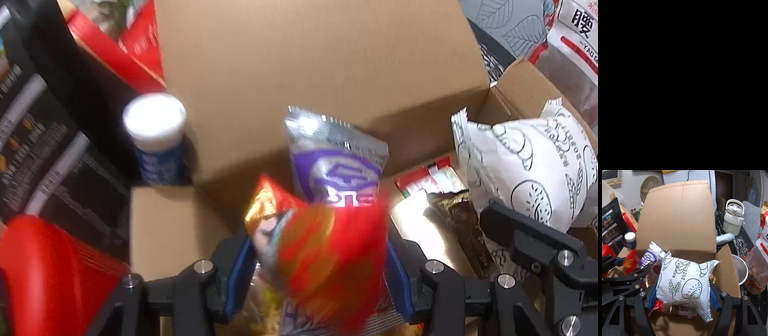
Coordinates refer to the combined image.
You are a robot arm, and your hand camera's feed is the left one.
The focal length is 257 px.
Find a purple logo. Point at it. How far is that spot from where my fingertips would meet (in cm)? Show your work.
Where the fingertips would meet: pixel (315, 216), depth ≈ 13.1 cm
Purple logo: pixel (338, 160), depth ≈ 12.3 cm
Ahead = object depth - fingertip depth = 12.3 - 13.1 = -0.8 cm
Right of the fingertips ≈ 1.1 cm
Down from the fingertips ≈ -3.0 cm
Straight-line distance = √(ahead² + right² + down²) = √((-0.8)² + 1.1² + (-3.0)²) = 3.3 cm
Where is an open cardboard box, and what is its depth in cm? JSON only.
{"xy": [309, 13], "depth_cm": 14.6}
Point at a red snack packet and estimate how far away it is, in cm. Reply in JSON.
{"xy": [333, 256], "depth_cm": 7.6}
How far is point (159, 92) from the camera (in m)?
0.137
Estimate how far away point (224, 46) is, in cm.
13.8
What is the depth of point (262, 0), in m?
0.140
